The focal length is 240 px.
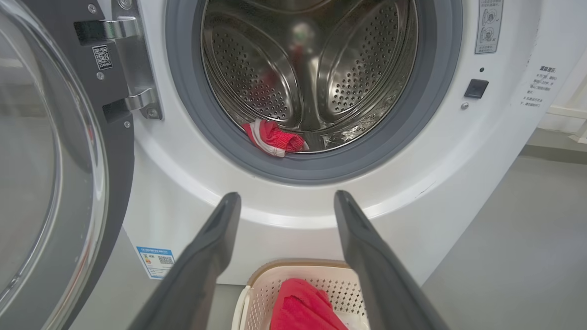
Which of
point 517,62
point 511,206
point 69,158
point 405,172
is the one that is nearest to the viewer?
point 69,158

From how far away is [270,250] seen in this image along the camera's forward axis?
46.1 centimetres

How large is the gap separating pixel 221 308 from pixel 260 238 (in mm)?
201

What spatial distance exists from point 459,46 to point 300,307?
426 millimetres

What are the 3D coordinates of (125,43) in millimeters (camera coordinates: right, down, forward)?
(-178, -129, 243)

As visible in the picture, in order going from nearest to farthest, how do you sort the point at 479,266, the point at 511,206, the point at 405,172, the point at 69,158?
the point at 69,158
the point at 405,172
the point at 479,266
the point at 511,206

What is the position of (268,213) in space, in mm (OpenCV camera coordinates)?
(-43, 85, 419)

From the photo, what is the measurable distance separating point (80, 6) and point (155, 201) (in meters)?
0.286

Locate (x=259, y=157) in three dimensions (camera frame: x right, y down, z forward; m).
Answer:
(-0.052, -0.012, 0.372)

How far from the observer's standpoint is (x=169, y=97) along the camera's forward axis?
1.002 ft

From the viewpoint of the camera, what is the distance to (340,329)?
1.337 ft

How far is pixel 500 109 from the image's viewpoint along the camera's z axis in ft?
0.963

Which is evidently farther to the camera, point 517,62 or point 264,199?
point 264,199

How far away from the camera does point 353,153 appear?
0.375 metres

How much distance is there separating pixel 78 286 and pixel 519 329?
783mm

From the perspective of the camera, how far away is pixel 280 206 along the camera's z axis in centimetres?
41.3

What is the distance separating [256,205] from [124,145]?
8.47 inches

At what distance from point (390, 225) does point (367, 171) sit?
11.1cm

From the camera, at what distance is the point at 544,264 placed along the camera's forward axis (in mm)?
655

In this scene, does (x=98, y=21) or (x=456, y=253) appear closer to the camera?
(x=98, y=21)

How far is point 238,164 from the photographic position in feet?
1.192

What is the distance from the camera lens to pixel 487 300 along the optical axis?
1.860 feet

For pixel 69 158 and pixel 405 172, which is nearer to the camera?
pixel 69 158
